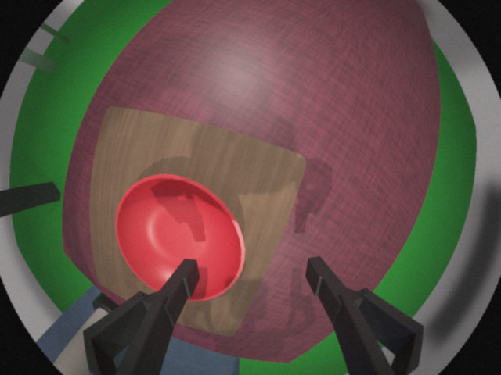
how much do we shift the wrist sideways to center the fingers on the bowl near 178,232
Left by 8 centimeters.

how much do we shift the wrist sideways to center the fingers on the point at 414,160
Right by 28 centimeters.

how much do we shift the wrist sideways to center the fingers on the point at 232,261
Left by 2 centimeters.

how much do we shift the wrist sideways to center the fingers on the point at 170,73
Left by 10 centimeters.

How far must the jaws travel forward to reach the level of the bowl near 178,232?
4 centimeters.

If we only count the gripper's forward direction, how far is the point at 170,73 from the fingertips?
4 centimeters.

